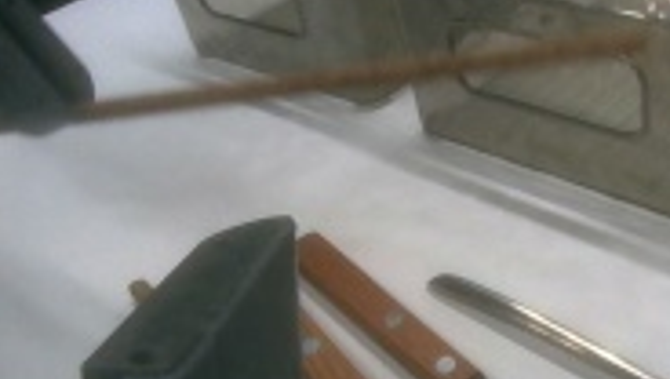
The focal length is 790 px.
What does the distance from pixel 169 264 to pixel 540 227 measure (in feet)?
0.472

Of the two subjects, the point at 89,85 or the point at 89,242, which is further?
the point at 89,242

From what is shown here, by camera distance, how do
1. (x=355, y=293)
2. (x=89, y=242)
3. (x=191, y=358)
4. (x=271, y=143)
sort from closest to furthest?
(x=191, y=358), (x=355, y=293), (x=89, y=242), (x=271, y=143)

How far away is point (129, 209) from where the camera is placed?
359 mm

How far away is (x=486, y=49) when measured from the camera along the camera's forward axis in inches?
11.33

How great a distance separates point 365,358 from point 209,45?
0.258 metres

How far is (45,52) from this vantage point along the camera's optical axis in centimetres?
26.4

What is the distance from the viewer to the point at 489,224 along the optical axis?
0.290 meters

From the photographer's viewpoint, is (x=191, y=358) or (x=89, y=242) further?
(x=89, y=242)

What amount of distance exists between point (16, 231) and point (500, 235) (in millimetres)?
212

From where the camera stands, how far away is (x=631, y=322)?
9.23 inches

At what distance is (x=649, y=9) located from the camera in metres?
0.393

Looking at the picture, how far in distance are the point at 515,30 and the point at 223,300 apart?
21.3cm

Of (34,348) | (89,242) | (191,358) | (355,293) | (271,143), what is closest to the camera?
(191,358)

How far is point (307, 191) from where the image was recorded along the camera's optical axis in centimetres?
33.8

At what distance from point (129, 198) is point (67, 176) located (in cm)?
4.5

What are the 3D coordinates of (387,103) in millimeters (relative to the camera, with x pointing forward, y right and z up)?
(381, 27, 41)

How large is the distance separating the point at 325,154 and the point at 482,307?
126mm

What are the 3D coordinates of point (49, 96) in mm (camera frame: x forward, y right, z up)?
(263, -86, 28)

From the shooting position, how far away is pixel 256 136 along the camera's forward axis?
38.5cm

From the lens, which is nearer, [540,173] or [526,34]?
[526,34]

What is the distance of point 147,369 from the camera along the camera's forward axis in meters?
0.070

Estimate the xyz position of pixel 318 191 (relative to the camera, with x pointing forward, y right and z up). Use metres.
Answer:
(0.336, -0.005, -0.001)
